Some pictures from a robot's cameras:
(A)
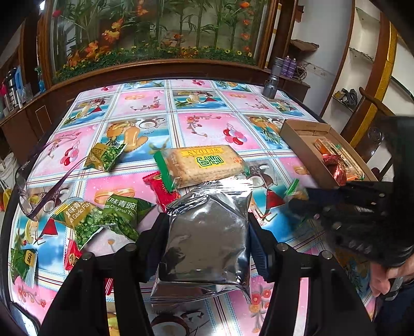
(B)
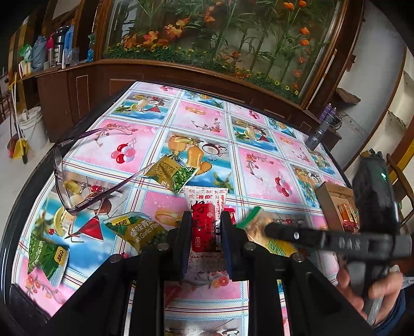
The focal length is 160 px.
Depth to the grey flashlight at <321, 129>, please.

44.1 cm

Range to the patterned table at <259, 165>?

30.9 cm

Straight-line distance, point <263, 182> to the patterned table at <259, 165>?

4.5 cm

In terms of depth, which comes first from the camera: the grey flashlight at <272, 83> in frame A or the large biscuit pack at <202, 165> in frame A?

The large biscuit pack

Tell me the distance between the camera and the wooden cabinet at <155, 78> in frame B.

95.6 cm

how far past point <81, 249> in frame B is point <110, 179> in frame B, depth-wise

7.3 cm

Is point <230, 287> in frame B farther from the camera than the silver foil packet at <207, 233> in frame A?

Yes

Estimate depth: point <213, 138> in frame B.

32.7 cm

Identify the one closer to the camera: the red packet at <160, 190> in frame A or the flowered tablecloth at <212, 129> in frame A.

The red packet

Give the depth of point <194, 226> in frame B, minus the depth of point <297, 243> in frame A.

-4.0 cm

